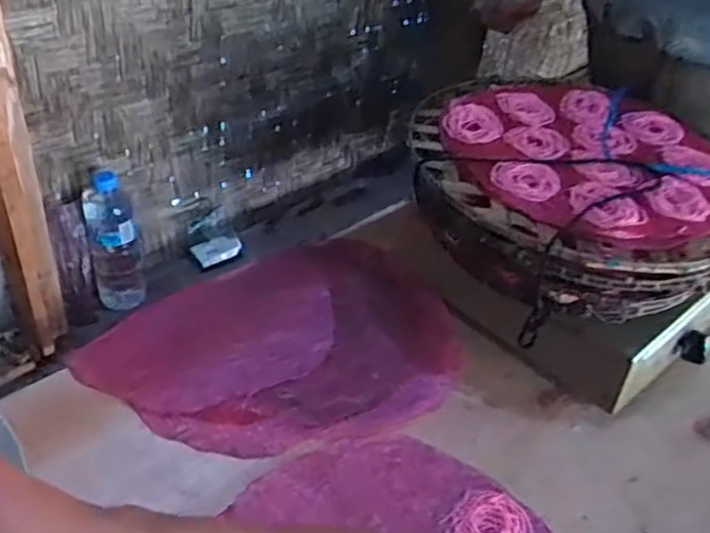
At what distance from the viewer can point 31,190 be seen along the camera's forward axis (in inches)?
32.44

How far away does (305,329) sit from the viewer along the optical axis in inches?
35.87

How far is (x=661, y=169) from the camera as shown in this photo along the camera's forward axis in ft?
2.722

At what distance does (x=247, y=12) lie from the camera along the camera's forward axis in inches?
40.76

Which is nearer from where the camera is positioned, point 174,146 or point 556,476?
point 556,476

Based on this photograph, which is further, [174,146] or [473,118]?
[174,146]

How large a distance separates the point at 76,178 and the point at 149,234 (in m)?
0.170

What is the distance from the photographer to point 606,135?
2.987 feet

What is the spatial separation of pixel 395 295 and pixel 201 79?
431 millimetres

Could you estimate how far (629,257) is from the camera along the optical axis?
0.728 metres

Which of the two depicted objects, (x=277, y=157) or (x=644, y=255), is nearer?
(x=644, y=255)

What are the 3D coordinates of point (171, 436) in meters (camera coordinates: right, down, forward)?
(-0.204, 0.188, 0.776)

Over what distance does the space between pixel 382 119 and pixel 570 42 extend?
24.50 inches

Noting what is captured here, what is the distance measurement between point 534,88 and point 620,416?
1.497 ft

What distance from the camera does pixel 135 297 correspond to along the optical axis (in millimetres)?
1084

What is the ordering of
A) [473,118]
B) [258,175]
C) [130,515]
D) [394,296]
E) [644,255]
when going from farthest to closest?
1. [258,175]
2. [394,296]
3. [473,118]
4. [644,255]
5. [130,515]

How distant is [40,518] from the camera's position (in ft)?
0.960

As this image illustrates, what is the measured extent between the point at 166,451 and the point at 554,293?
454mm

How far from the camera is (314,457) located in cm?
76.4

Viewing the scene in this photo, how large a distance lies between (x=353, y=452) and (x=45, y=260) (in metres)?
0.463

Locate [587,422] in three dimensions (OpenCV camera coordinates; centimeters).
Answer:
(27.4, 18.4, 82.7)

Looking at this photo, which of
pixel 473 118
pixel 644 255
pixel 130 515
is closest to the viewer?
pixel 130 515

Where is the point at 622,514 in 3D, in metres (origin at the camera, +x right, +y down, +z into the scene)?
(0.279, 0.258, 0.732)
